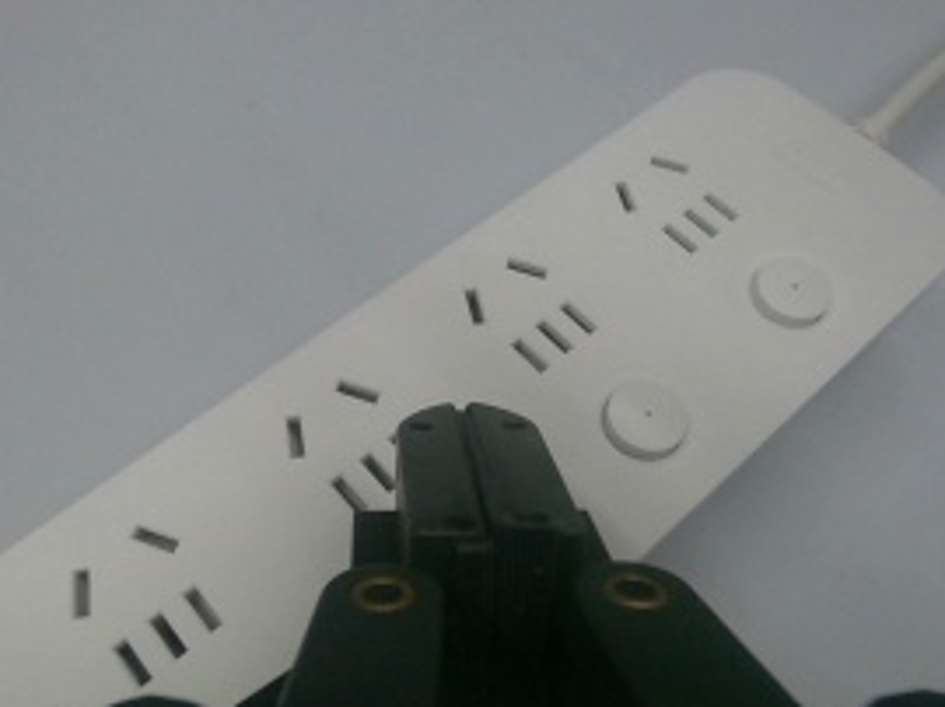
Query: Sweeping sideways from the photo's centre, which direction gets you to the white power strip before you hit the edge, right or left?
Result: right
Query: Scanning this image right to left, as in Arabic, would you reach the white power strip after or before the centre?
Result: before
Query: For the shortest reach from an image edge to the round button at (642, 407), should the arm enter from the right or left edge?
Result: right
